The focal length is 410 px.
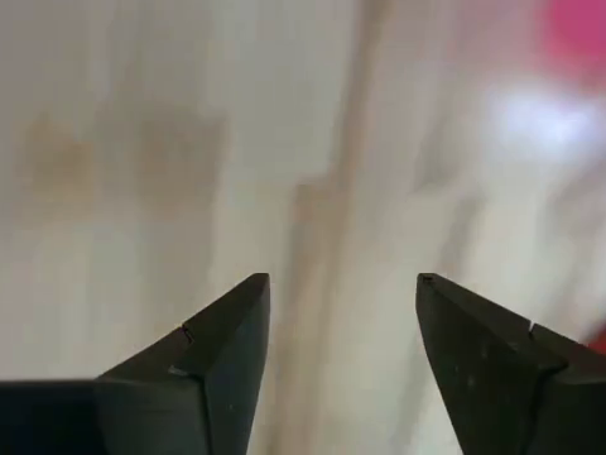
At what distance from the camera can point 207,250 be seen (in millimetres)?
160

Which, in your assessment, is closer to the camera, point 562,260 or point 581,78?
point 581,78

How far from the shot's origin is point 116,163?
0.454ft

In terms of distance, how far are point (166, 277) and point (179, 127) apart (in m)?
0.06

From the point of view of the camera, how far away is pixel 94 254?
5.74 inches

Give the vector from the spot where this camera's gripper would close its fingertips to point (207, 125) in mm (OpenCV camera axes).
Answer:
(-47, -54, 36)

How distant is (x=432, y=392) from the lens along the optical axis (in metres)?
0.24

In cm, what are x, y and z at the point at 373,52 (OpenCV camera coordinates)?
(2.7, -6.7, 15.6)

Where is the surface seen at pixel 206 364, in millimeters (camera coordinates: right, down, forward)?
(-14, 20, 61)

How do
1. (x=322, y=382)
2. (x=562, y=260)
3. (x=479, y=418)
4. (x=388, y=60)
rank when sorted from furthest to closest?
(x=562, y=260) → (x=322, y=382) → (x=388, y=60) → (x=479, y=418)

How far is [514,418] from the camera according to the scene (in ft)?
0.23

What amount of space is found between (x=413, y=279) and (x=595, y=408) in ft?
0.49

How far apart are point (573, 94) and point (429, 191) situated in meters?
0.09

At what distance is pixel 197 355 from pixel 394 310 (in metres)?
0.15

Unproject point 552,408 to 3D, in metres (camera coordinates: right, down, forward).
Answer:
(0.038, 0.027, 0.060)

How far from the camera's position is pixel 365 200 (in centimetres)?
17.7

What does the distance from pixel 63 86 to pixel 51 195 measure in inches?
1.37

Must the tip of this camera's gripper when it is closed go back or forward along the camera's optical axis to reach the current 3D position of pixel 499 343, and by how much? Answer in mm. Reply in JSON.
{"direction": "back", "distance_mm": 36}

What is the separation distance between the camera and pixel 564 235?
0.753ft

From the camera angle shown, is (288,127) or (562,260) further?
(562,260)

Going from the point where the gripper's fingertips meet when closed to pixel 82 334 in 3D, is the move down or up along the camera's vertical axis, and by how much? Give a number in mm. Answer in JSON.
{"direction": "down", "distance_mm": 21}

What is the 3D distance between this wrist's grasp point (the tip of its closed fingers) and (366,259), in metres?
0.08

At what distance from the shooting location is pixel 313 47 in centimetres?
14.7

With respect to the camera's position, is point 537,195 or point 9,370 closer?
point 9,370

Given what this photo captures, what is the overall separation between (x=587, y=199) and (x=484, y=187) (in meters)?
0.08

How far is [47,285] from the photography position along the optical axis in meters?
0.14

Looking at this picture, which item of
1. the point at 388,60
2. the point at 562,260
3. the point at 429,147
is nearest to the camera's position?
the point at 388,60
